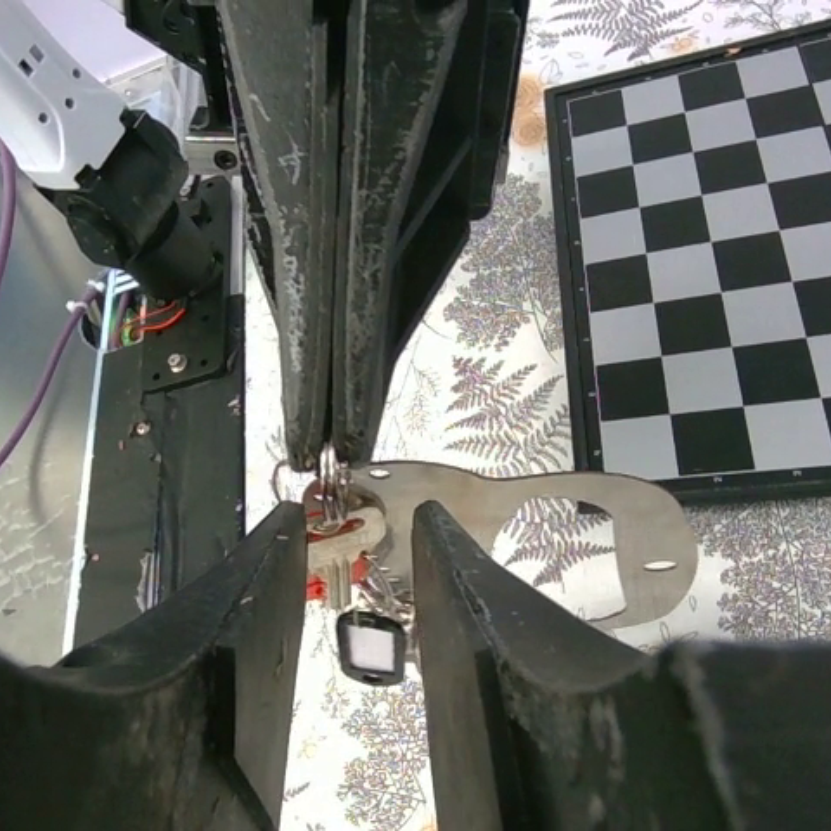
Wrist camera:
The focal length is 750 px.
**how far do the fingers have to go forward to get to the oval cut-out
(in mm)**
129 mm from the fingertips.

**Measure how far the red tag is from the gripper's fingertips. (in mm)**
20 mm from the fingertips.

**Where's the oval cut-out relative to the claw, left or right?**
From what I can see, right.

